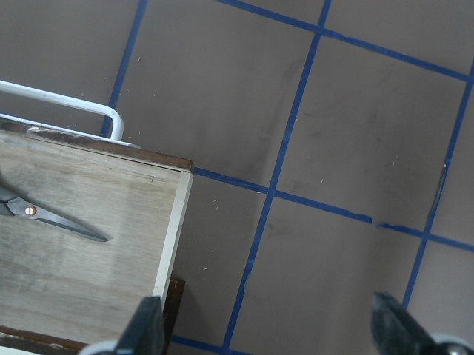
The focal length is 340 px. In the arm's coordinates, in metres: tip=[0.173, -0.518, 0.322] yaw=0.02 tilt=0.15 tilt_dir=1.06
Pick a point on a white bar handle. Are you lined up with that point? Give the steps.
White bar handle: at (15, 89)
Spot straight below the gripper: (231, 226)
Error right in the image ~ -0.205 m
Error up in the image ~ 0.149 m
Image right, in the arm's axes = (cos(yaw), sin(yaw)) = (cos(0.02), sin(0.02)) = (1.000, 0.020)
Image up, in the arm's axes = (-sin(yaw), cos(yaw)) = (-0.020, 1.000)
Move = error right * image right + error up * image up = -0.205 * (1.000, 0.020) + 0.149 * (-0.020, 1.000) = (-0.208, 0.145) m
Target = tip + move = (0.173, -0.518) + (-0.208, 0.145) = (-0.035, -0.373) m
Length of the move = sqrt((-0.208)**2 + 0.145**2) = 0.254 m
Lined up (within 0.02 m)? 0.254 >= 0.02, so no
